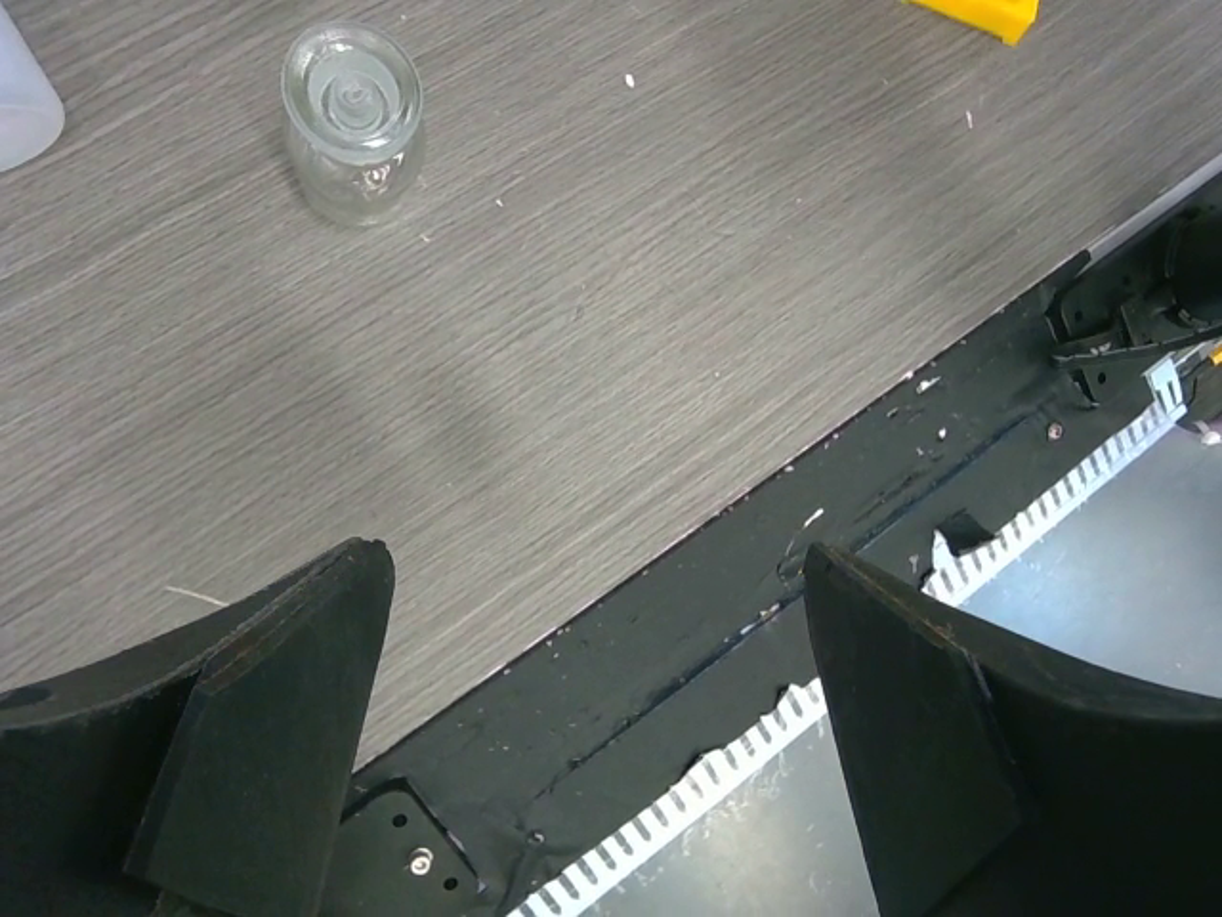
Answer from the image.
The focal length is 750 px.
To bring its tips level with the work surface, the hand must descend 183 millimeters.
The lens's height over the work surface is 323 millimeters.
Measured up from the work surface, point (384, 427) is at 0 millimeters.
